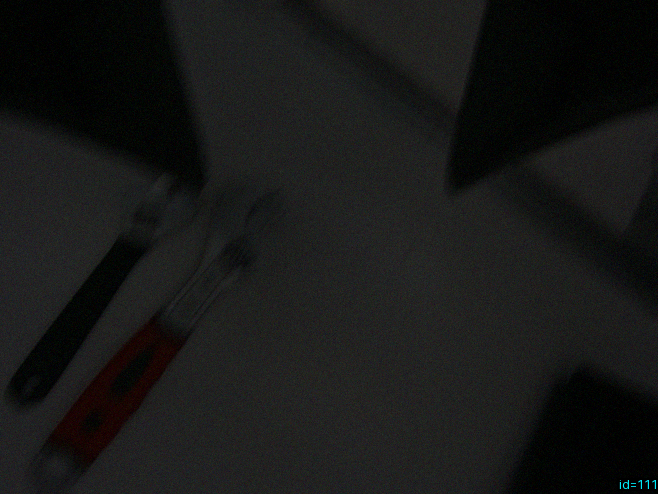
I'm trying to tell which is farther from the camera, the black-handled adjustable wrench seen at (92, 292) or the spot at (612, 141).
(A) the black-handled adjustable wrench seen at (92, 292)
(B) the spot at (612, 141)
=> B
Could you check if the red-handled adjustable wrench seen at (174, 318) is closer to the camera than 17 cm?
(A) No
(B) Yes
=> A
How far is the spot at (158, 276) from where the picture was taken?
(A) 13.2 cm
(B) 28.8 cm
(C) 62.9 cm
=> B
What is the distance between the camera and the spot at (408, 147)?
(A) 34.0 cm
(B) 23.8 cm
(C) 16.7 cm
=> A
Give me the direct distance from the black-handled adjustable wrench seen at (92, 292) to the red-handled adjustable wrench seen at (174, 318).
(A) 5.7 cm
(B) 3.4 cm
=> A
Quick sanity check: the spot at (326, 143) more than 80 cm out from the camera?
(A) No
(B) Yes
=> A
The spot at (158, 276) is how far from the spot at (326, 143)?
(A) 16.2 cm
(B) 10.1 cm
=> A
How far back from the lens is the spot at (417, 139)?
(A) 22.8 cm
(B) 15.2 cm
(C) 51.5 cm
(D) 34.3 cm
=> D
